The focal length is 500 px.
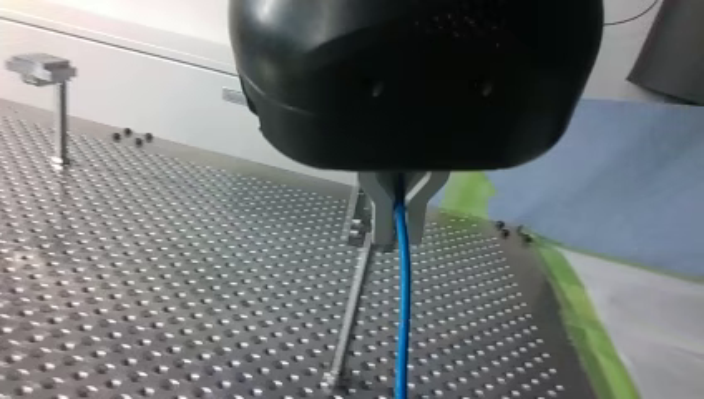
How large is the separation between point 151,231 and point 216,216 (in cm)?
7.3

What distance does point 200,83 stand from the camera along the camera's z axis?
3.686 feet

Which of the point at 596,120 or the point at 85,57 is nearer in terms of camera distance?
the point at 596,120

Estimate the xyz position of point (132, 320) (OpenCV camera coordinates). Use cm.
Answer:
(-15.9, 7.4, 35.6)

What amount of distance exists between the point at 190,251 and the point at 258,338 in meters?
0.128

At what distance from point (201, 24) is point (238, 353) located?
116.1cm

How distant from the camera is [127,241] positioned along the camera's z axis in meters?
0.444

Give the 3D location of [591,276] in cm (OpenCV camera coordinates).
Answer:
(28.4, 7.4, 61.4)

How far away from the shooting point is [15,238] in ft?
1.342

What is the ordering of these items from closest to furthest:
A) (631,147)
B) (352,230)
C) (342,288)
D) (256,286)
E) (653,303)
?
1. (352,230)
2. (256,286)
3. (342,288)
4. (653,303)
5. (631,147)

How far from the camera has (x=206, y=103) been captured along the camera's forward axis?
1136 millimetres

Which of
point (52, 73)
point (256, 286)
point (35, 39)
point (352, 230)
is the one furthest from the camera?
point (35, 39)

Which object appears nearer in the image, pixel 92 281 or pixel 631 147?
pixel 92 281

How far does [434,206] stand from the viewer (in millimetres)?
712

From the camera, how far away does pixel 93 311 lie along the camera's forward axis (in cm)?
35.2

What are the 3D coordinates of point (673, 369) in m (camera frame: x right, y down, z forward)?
(0.293, 0.143, 0.469)

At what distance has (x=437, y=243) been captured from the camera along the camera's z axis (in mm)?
594

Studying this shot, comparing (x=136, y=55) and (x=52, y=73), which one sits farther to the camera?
(x=136, y=55)

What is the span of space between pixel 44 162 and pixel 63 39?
28.03 inches

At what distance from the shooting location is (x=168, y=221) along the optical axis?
1.616 ft

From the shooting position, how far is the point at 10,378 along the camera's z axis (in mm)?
284

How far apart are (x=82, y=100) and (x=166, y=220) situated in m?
0.830

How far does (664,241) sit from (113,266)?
2.676 ft
